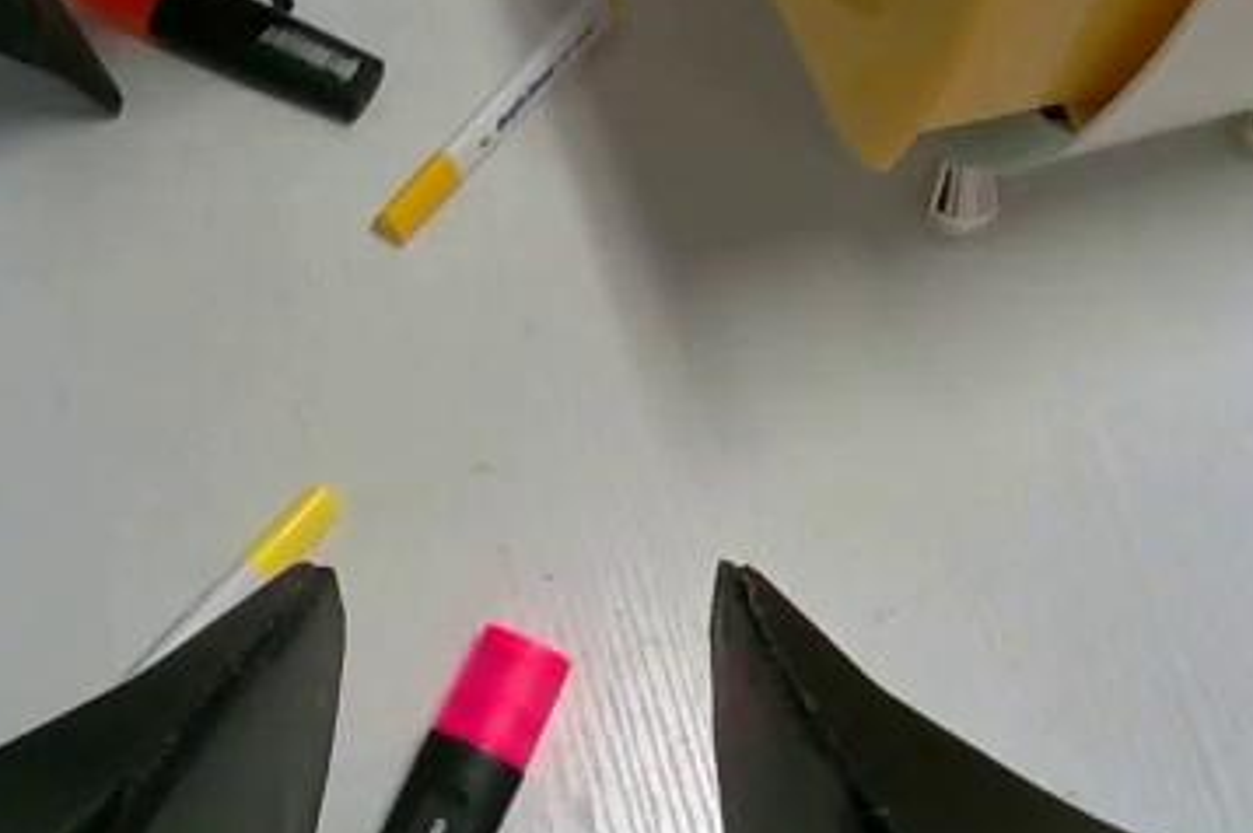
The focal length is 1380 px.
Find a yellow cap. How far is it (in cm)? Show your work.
Location: (428, 190)
Opposite edges: (384, 237), (455, 165)
Span in pixels = sqrt((455 - 384)^2 + (237 - 165)^2) = 101 px
True span ≈ 3.3 cm
Depth = focal length * true span / span in pixels = 1380 * 3.3 / 101 = 45.1 cm
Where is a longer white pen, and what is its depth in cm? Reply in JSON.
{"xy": [593, 22], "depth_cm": 46.8}
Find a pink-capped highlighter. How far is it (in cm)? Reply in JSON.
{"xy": [467, 775], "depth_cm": 34.9}
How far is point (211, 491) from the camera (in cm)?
39.0
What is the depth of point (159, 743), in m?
0.09
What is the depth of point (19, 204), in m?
0.42
